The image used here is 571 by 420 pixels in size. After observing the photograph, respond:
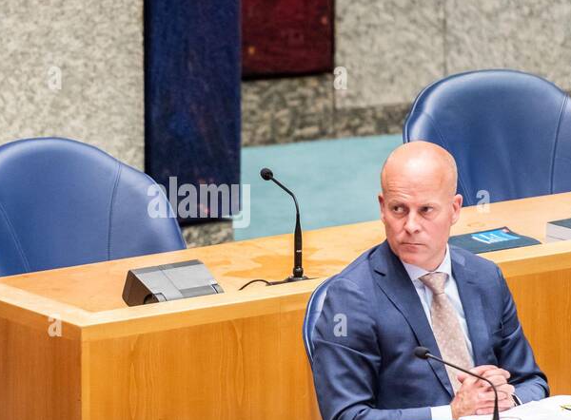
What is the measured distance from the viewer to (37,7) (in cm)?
1423

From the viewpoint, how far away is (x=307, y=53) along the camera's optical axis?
19.8m

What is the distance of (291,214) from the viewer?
17.7m

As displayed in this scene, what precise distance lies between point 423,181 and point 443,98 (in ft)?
11.9

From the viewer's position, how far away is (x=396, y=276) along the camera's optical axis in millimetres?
8724

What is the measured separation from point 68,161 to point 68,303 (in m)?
1.09

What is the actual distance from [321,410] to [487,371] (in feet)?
1.40

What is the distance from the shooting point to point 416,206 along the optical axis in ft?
28.2

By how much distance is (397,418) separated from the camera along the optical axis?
27.8ft

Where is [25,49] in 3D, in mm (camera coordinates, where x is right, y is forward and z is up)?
(-881, 14225, 543)

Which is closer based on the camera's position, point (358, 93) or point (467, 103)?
point (467, 103)

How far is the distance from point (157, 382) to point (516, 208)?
2595 mm

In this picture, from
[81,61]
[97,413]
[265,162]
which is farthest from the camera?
[265,162]

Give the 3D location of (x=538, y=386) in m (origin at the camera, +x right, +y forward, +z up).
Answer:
(0.54, 8.93, -0.37)

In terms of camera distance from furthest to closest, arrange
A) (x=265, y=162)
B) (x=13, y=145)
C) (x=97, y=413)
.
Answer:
(x=265, y=162) > (x=13, y=145) > (x=97, y=413)

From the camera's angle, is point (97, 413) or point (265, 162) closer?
point (97, 413)

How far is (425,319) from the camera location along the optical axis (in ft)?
28.5

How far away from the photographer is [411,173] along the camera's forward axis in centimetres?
852

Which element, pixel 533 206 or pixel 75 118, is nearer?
pixel 533 206

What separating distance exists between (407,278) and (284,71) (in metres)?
11.1

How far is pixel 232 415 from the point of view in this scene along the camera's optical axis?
941 centimetres

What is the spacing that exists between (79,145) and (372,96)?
922 centimetres

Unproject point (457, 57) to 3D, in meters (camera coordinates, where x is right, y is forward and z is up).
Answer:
(0.83, 20.29, 0.74)
